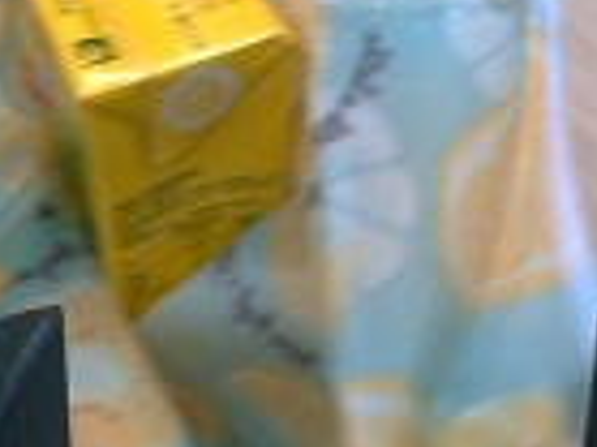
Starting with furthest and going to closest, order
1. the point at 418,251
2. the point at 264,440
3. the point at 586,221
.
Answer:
the point at 586,221, the point at 264,440, the point at 418,251

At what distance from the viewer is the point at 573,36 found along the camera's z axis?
13.44 inches

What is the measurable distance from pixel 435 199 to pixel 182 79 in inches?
1.96

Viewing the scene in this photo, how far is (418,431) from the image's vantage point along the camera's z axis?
16.2 cm

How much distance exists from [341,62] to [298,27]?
0.010 meters

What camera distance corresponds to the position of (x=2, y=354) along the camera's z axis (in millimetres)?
96

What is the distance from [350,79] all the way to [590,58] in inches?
7.34

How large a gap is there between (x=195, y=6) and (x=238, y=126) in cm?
2.4

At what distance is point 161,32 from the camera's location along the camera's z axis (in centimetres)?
16.7

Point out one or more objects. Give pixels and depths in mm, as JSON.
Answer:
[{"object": "carton", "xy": [169, 58], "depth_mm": 163}]

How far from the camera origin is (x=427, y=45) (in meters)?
0.177

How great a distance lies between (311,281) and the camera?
186mm

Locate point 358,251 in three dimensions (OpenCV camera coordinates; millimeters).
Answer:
(11, 5, 168)

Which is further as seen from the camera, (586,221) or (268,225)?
(586,221)

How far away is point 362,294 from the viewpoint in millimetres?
167

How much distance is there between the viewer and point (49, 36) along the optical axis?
167 millimetres

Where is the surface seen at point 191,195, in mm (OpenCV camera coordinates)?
(-22, -5, 191)
